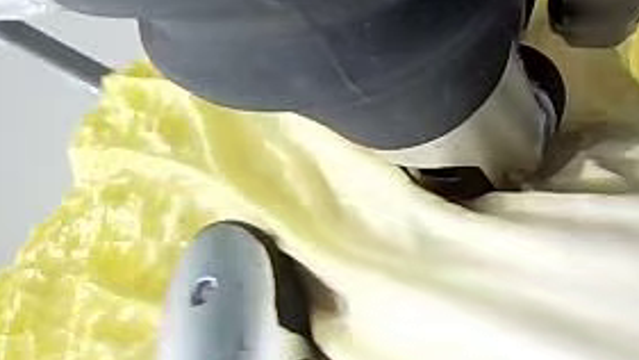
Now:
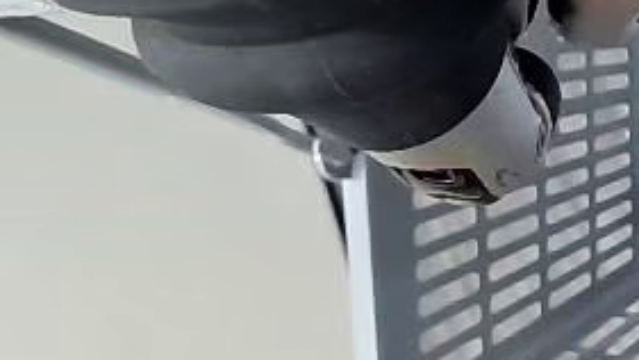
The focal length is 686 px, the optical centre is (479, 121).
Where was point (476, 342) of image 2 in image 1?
hidden
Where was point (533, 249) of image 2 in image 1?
out of view
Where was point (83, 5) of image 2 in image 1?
on the gripper
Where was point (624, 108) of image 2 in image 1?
out of view
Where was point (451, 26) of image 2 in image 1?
on the gripper
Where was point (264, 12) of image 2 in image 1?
on the gripper
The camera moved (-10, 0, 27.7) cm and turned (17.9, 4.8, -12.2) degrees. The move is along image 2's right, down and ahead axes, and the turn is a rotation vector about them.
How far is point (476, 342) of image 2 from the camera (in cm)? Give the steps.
Match in image 1: hidden, so can't triangulate
Estimated depth ≈ 30.7 cm
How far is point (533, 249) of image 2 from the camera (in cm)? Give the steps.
Match in image 1: out of view, so can't triangulate
Estimated depth ≈ 33.1 cm
